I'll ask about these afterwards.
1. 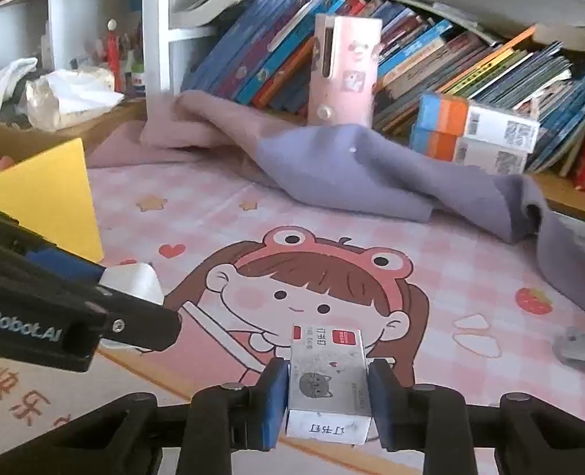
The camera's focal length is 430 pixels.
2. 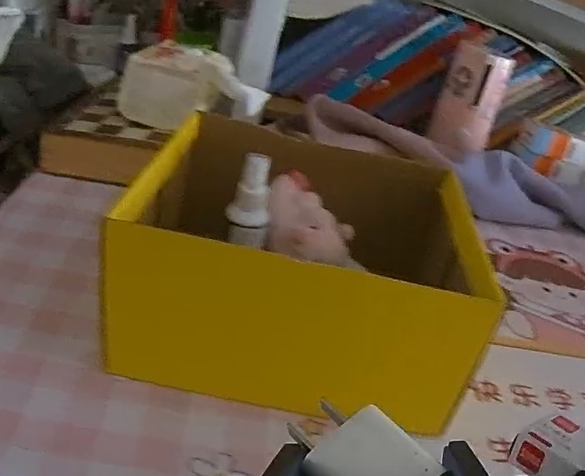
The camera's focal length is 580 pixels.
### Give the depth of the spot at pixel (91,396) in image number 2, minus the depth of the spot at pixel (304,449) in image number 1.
131 mm

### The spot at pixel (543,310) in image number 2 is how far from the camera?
around 565 mm

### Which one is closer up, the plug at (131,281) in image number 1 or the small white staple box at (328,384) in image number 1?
the small white staple box

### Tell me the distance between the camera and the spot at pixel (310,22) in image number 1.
around 554 mm

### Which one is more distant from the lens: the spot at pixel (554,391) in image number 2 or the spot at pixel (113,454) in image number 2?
the spot at pixel (554,391) in image number 2

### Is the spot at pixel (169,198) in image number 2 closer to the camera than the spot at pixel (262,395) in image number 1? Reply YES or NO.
NO

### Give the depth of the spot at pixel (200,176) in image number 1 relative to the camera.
around 523 mm

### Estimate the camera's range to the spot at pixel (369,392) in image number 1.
around 126 mm

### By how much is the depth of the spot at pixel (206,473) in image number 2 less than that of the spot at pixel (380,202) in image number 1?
121 mm

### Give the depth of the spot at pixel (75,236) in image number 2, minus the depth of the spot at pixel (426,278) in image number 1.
143 mm

